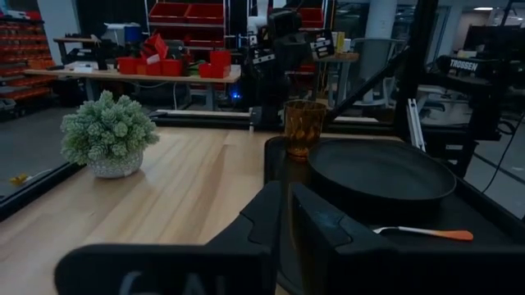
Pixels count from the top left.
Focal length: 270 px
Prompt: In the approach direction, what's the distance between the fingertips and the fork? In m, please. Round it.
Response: 0.20

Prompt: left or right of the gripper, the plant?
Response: left

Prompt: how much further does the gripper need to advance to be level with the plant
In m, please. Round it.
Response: 0.30

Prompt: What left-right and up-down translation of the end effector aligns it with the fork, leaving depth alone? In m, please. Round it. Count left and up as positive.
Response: [-0.25, -0.18]

